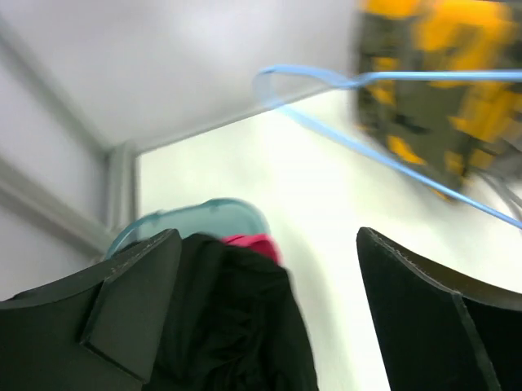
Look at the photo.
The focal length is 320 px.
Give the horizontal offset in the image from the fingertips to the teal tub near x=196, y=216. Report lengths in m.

0.113 m left.

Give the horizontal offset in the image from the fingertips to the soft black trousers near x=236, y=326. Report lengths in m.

0.031 m left.

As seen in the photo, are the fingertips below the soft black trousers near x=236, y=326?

Nope.

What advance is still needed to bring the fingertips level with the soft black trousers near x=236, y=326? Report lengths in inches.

I'd say 1.1 in.

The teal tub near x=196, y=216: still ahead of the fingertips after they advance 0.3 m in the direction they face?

Nope

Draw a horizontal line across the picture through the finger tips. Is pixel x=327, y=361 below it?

Yep.

